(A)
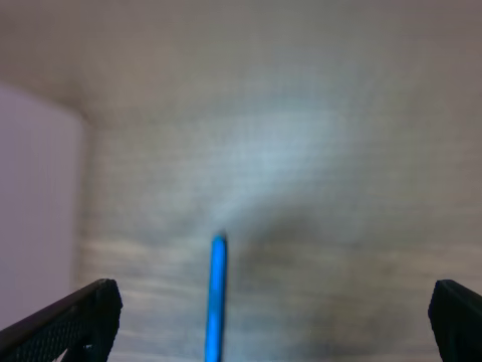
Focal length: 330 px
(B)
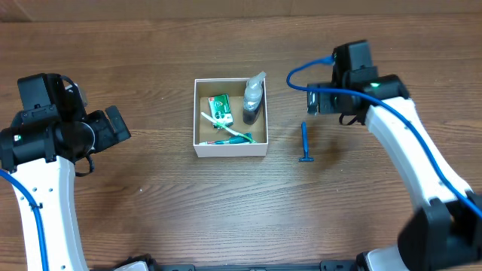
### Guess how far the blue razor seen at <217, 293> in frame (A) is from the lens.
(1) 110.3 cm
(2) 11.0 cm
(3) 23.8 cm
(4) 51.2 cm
3

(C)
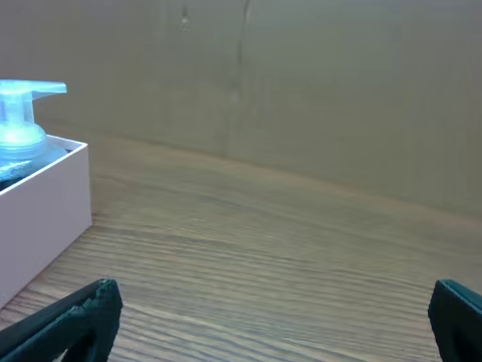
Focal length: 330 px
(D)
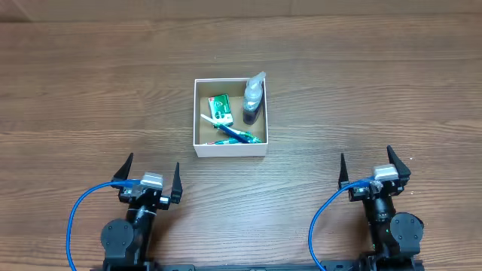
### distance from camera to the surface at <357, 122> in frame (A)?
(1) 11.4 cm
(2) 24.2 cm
2

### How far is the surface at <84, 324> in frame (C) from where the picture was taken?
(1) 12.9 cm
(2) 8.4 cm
2

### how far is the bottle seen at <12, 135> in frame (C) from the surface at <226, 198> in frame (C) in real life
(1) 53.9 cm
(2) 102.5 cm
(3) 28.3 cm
3

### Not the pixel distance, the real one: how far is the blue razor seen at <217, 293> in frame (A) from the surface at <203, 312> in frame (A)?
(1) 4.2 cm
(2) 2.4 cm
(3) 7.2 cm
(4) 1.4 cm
2

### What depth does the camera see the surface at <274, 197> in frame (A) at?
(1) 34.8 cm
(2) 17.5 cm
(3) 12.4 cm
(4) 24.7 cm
4

